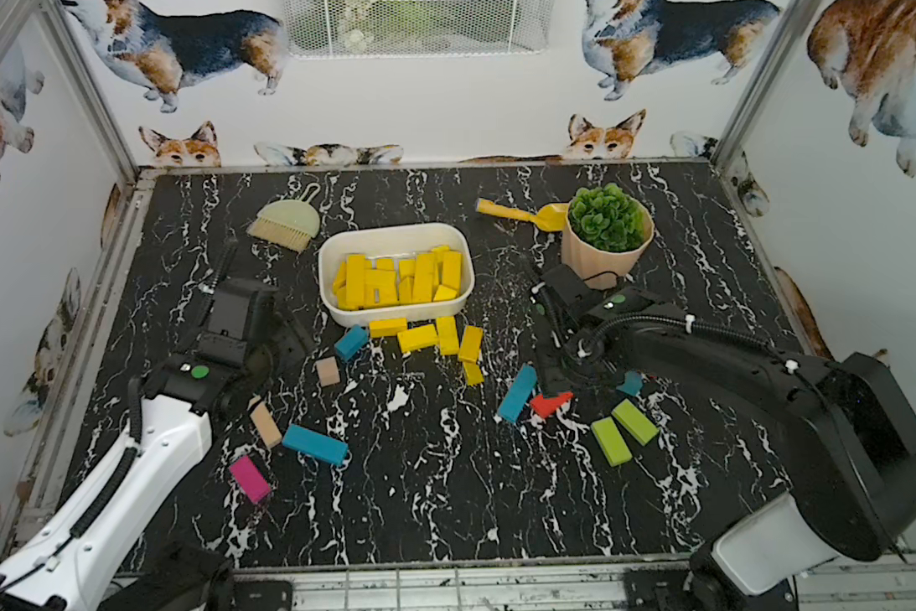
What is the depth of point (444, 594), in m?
0.78
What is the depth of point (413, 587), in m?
0.78
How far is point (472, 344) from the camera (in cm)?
98.3
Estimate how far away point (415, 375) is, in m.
0.96
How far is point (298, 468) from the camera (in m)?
0.87
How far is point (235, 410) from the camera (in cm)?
59.2
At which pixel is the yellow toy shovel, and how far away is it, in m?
(550, 219), 1.158 m
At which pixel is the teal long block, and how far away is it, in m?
(320, 446), 0.879 m
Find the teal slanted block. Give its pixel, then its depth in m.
(518, 390), 0.938 m
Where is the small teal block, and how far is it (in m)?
(353, 340), 0.976 m
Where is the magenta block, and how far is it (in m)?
(244, 471), 0.862 m
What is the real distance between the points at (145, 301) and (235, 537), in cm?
42.2
